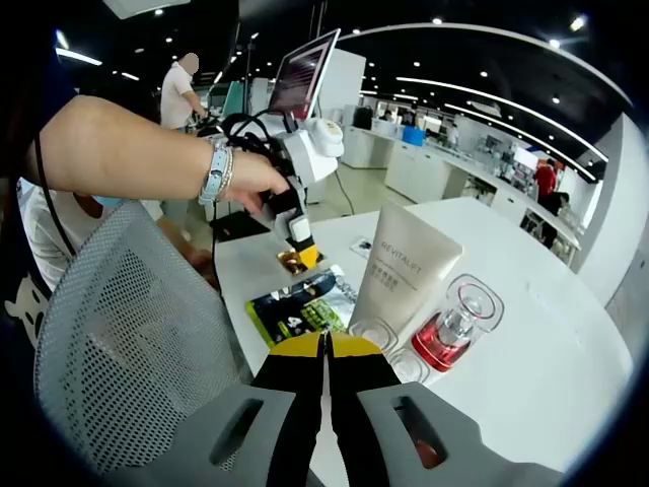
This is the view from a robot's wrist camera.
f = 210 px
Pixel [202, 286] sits 0.237 meters from the camera.
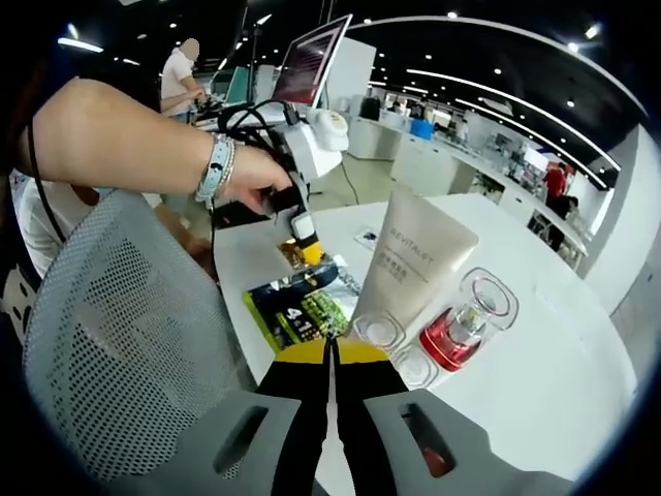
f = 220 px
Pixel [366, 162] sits 3.474 meters from the camera.
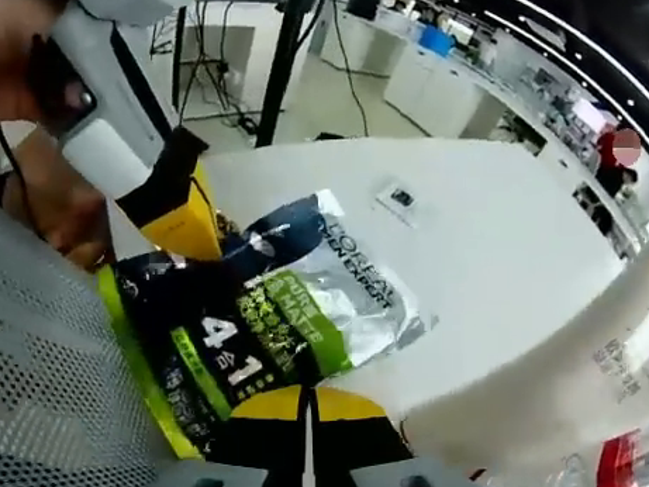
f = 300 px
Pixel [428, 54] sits 2.207 meters from the camera.
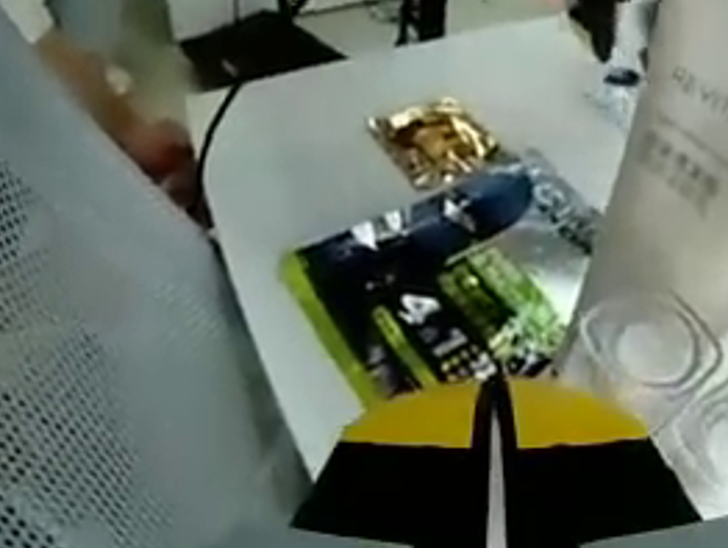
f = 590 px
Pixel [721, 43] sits 0.095 meters from the camera.
